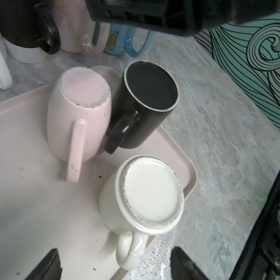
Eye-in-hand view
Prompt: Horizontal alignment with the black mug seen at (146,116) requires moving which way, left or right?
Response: Right, that's it.

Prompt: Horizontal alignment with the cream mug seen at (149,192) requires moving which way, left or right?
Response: Right, that's it.

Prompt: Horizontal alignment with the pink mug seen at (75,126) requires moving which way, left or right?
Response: Left, that's it.

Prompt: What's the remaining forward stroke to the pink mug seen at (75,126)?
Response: Looks like 10.8 cm.

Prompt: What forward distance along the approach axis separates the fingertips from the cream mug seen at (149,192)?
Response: That'd be 8.1 cm.

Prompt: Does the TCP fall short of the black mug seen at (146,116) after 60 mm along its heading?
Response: yes

